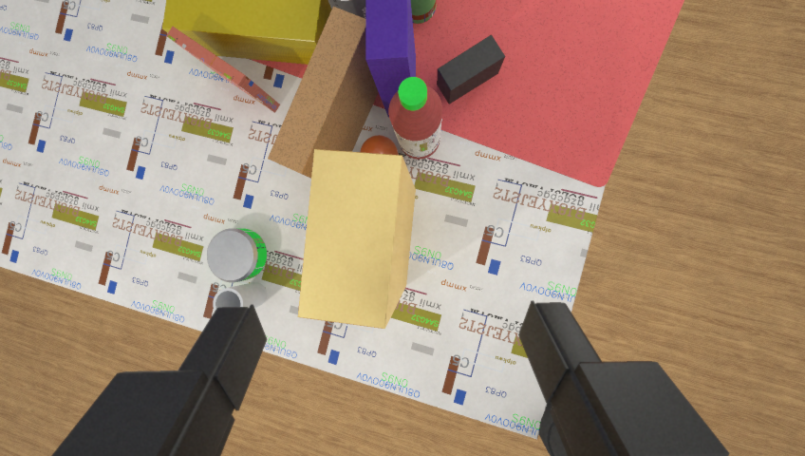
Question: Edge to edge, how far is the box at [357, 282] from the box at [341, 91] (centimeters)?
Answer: approximately 4.3 centimeters

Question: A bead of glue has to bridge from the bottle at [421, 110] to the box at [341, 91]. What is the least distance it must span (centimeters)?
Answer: approximately 5.8 centimeters

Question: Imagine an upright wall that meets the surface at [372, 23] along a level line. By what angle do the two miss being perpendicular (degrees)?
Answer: approximately 0°

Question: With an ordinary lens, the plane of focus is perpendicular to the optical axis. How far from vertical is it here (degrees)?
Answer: approximately 84°

